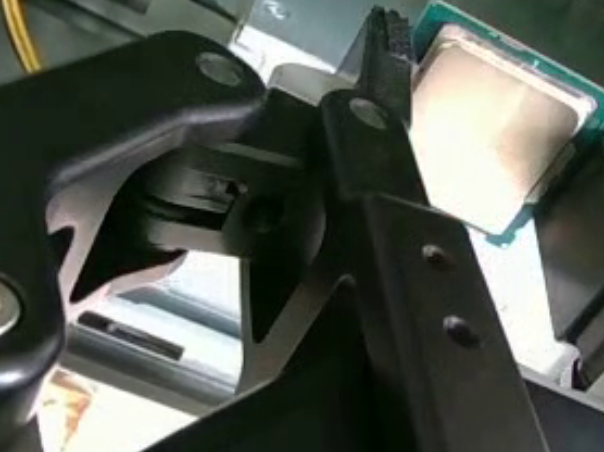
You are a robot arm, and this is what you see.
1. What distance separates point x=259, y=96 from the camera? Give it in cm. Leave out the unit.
11
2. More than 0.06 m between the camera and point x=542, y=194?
Yes.
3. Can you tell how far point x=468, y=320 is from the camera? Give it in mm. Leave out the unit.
82
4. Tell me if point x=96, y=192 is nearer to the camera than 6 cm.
No.
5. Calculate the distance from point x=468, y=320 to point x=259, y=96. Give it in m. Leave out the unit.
0.04
